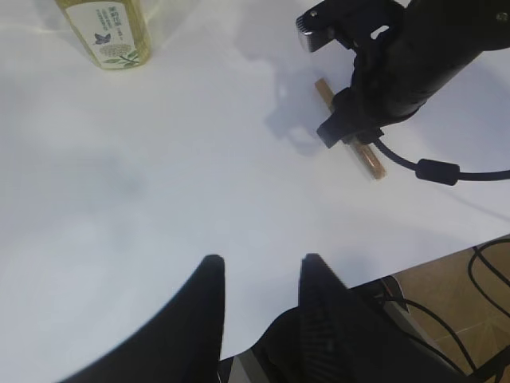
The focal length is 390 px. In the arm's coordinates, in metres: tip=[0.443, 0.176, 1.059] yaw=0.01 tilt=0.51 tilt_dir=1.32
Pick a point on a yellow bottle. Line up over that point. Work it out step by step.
Yellow bottle: pixel (110, 28)
Where the gripper would land: (219, 243)
Gap right in the image ≈ -0.099 m
Gap up in the image ≈ 0.183 m
Image right, in the arm's axes = (cos(yaw), sin(yaw)) = (cos(0.01), sin(0.01)) = (1.000, 0.010)
Image up, in the arm's axes = (-sin(yaw), cos(yaw)) = (-0.010, 1.000)
Move = gap right × image right + gap up × image up = -0.099 × (1.000, 0.010) + 0.183 × (-0.010, 1.000) = (-0.101, 0.182) m
Goal = tip + move = (0.443, 0.176) + (-0.101, 0.182) = (0.342, 0.358) m
Length of the move = √((-0.101)² + 0.182²) = 0.208 m
Already lined up (within 0.02 m)? 0.208 ≥ 0.02, so no
